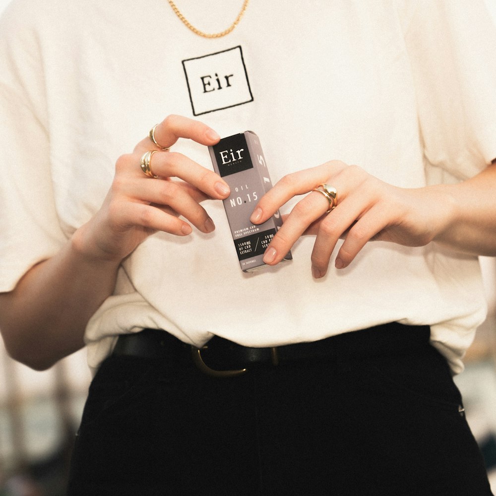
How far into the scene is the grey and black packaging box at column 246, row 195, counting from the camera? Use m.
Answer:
0.614
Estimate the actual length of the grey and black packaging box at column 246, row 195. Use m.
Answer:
0.102
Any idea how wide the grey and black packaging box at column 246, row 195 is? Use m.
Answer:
0.037
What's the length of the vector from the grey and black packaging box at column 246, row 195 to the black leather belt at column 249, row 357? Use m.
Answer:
0.139
